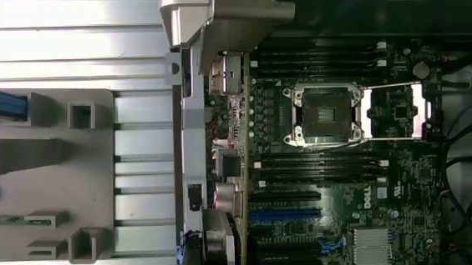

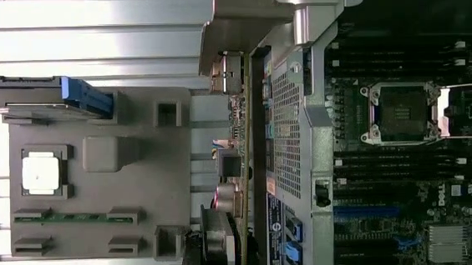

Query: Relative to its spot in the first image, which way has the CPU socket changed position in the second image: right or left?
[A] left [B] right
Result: B
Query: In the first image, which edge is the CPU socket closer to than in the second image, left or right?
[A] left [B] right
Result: A
